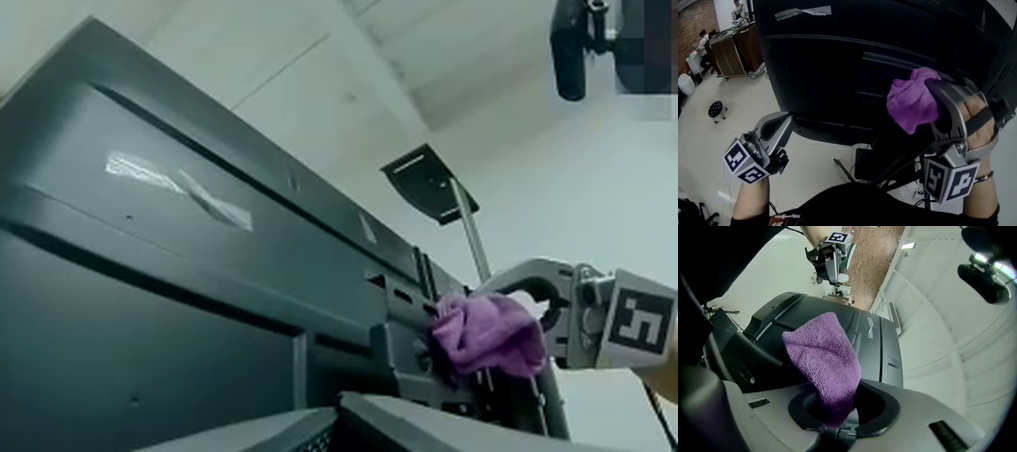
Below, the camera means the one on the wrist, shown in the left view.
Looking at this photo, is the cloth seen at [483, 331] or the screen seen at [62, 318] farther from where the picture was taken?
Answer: the cloth
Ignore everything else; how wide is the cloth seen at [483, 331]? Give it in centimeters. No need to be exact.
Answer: 7 cm
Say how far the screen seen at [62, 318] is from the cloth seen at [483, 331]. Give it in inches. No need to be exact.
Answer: 12 in
